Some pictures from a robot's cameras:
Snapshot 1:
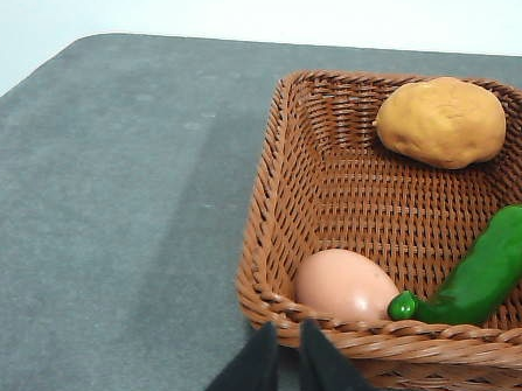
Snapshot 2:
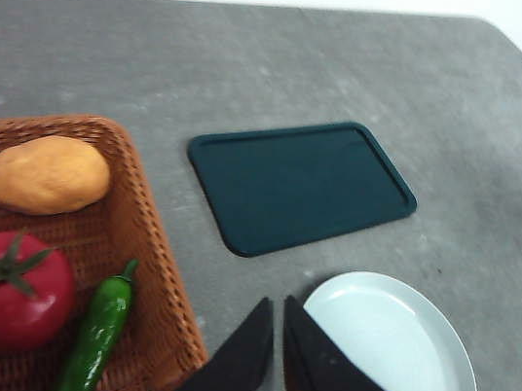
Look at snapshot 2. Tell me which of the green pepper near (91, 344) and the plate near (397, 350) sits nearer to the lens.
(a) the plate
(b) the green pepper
(b) the green pepper

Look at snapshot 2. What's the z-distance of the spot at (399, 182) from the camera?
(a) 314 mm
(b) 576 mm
(b) 576 mm

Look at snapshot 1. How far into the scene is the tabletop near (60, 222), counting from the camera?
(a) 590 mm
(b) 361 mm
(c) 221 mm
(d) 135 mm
(b) 361 mm

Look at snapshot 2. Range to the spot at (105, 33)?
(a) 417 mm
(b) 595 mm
(b) 595 mm

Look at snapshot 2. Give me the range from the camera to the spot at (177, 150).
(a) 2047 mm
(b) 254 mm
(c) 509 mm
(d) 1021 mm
(c) 509 mm

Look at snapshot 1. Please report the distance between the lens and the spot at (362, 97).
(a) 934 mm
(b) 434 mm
(b) 434 mm

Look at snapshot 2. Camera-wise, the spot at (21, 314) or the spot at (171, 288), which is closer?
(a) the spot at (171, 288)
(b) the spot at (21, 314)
(b) the spot at (21, 314)

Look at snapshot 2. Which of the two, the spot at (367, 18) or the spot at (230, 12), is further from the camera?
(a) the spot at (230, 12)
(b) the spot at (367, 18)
(b) the spot at (367, 18)

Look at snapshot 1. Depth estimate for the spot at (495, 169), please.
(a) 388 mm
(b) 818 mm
(a) 388 mm

